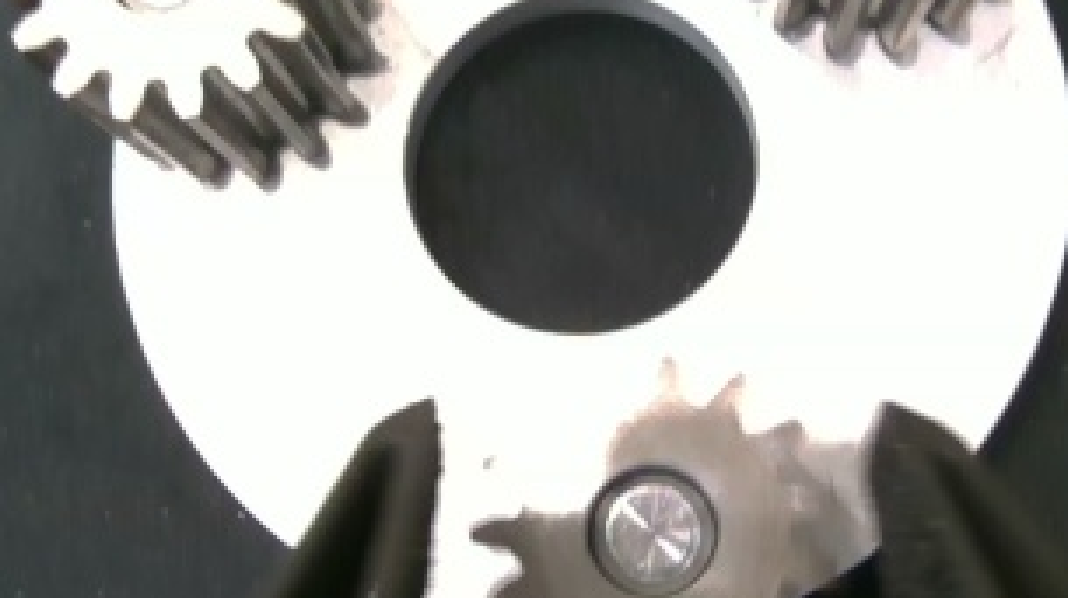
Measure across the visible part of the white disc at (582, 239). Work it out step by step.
Real size ≈ 14.1 cm
Endpoints: (117, 239), (1066, 239)
Apparent size = 1066 - 117 = 949 px
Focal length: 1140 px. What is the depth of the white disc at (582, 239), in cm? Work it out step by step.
Depth = focal length × real size / apparent size = 1140 × 14.1 / 949 = 16.9 cm
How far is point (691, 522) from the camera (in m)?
0.126
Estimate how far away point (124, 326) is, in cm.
17.6
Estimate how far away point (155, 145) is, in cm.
15.4
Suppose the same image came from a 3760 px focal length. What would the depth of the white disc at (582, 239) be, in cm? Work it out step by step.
Depth = focal length × real size / apparent size = 3760 × 14.1 / 949 = 55.9 cm
